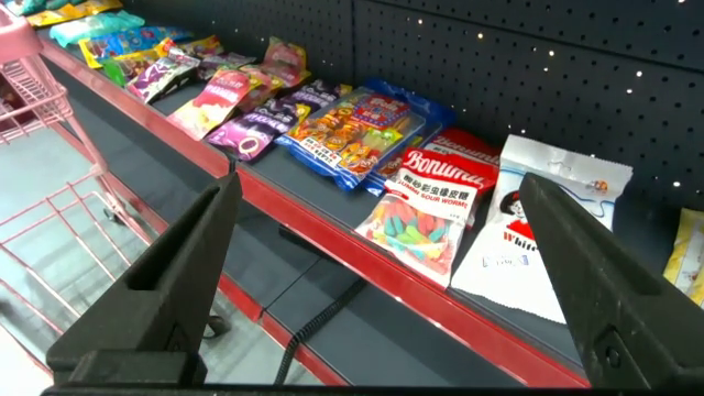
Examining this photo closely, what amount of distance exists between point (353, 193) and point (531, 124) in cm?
28.5

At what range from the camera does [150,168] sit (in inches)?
45.76

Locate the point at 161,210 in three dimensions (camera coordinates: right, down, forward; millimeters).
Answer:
(-555, 38, 1042)

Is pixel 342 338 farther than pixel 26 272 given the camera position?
No

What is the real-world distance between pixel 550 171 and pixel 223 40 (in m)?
0.814

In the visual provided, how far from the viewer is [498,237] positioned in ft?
1.312

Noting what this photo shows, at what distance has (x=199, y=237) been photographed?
0.093 meters

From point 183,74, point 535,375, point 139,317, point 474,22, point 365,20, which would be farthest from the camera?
point 183,74

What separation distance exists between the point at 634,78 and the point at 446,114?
0.245 metres

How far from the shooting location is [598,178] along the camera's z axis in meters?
0.428

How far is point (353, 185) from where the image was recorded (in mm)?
473

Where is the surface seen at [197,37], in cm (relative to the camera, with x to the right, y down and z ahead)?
(-40.6, -41.8, 94.0)

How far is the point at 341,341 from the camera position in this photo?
0.766m

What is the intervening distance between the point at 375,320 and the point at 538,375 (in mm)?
462

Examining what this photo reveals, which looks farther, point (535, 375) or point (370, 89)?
point (370, 89)

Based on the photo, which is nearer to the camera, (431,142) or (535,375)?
(535,375)

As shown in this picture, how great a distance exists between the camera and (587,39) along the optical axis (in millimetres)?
434

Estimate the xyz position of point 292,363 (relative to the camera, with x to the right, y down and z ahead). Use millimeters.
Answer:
(-137, 376, 816)

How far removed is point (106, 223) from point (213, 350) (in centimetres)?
56.9

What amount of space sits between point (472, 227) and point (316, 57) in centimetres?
49.2

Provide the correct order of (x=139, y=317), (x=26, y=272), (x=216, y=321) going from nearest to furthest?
(x=139, y=317) → (x=216, y=321) → (x=26, y=272)

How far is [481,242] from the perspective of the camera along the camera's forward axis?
1.330 ft

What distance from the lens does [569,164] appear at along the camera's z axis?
0.442m
